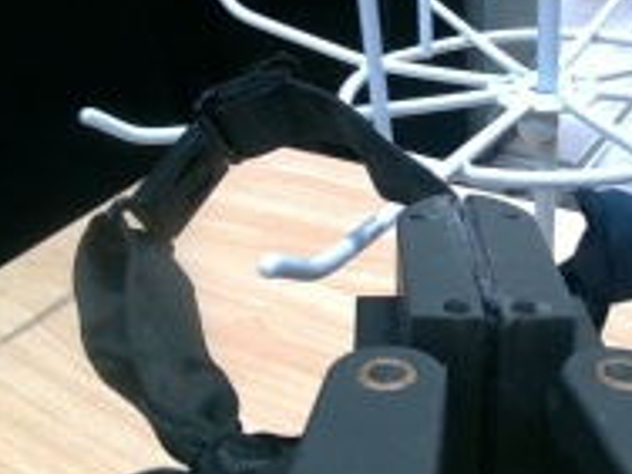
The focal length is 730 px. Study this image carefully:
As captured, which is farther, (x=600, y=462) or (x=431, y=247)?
(x=431, y=247)

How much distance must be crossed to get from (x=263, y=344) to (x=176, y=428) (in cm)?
29.8

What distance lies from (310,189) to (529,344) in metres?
0.482

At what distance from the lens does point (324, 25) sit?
1.408m

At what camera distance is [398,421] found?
6.3 centimetres

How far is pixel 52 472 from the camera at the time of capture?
368 mm

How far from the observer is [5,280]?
1.684 feet

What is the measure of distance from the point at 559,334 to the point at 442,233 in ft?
0.085

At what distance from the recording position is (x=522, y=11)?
1722 millimetres

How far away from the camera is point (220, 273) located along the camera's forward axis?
48.2 centimetres

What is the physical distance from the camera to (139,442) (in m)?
0.374

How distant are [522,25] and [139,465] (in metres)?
1.633

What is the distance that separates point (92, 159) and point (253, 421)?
103.8 centimetres

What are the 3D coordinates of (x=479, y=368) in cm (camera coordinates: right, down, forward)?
(1.8, 1.5, 8.0)

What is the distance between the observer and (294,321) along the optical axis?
1.411ft

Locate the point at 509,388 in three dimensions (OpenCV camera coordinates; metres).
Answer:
(0.021, 0.017, 0.079)

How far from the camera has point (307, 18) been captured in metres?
1.418

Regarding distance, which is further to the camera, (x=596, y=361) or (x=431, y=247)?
(x=431, y=247)

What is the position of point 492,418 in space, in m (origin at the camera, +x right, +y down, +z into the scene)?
(0.020, 0.020, 0.081)

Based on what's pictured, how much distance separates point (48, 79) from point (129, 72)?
0.532 feet
